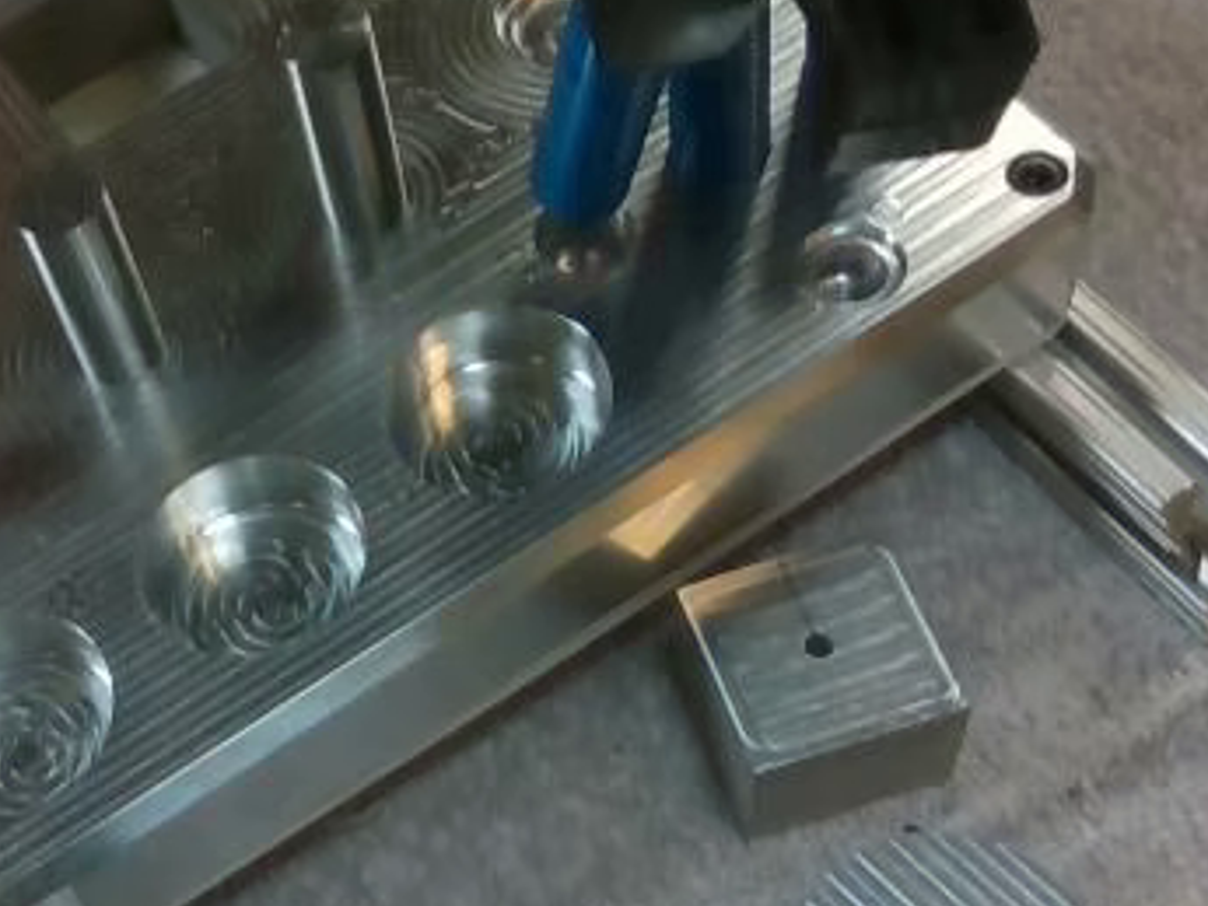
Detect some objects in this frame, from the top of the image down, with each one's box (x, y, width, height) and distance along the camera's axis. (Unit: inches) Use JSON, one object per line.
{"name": "metal peg", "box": [280, 0, 126, 248], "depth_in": 14.4}
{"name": "metal peg", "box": [18, 161, 147, 224], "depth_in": 14.3}
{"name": "square metal block", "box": [679, 549, 291, 287], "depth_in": 14.6}

